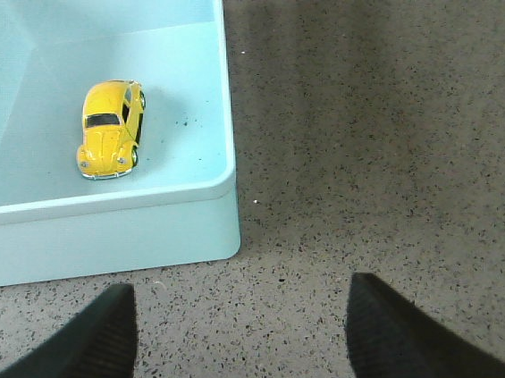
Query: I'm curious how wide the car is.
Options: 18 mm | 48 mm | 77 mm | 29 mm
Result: 48 mm
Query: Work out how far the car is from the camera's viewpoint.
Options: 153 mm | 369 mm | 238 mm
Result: 369 mm
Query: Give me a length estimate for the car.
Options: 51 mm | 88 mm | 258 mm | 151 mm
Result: 88 mm
